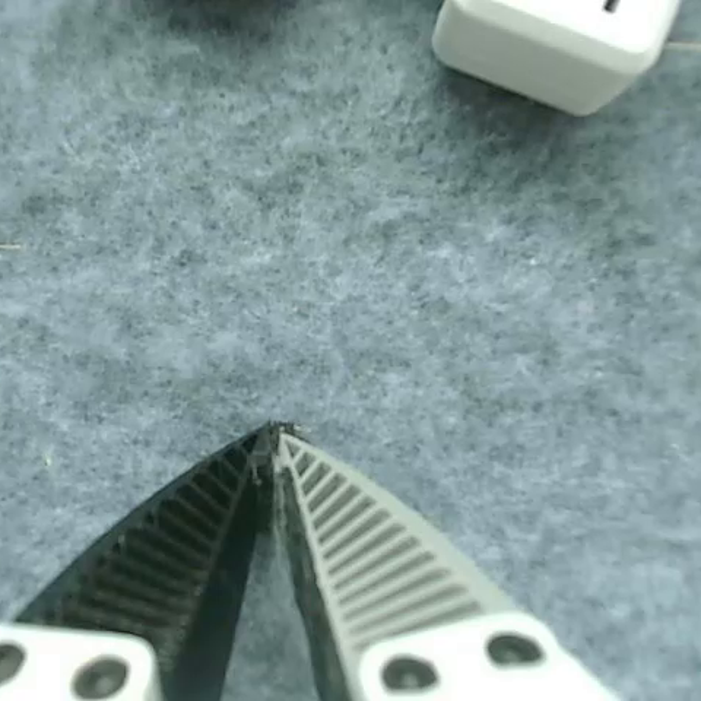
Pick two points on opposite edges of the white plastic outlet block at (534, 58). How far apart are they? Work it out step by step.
True span: about 3.2 cm
Opposite edges: (437, 58), (659, 58)
Span in the image = 659 - 437 = 222 px
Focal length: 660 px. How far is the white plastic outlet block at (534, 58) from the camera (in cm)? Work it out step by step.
Depth = focal length * true span / span in the image = 660 * 3.2 / 222 = 9.5 cm
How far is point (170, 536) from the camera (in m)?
0.096
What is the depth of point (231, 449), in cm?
11.4
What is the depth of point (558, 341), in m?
0.113
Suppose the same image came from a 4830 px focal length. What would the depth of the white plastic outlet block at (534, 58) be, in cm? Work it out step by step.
Depth = focal length * true span / span in the image = 4830 * 3.2 / 222 = 69.6 cm
